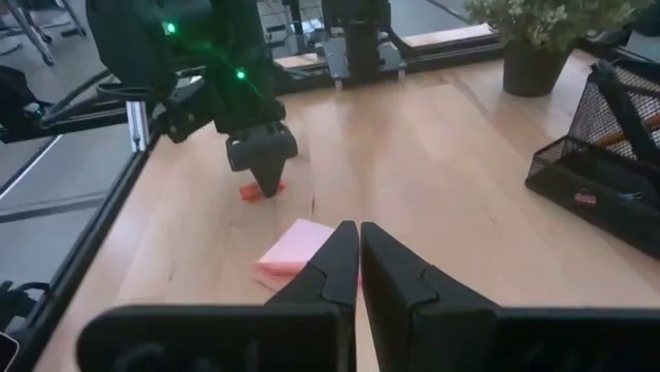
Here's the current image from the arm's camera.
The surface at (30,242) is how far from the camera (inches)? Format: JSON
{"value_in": 60.0}
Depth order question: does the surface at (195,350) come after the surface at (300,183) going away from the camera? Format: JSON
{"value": false}
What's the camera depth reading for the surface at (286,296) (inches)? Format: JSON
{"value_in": 2.4}
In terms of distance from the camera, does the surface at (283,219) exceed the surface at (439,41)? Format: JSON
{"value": false}
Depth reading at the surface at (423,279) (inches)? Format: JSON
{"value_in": 2.7}
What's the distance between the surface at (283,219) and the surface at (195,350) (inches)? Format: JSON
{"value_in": 12.4}
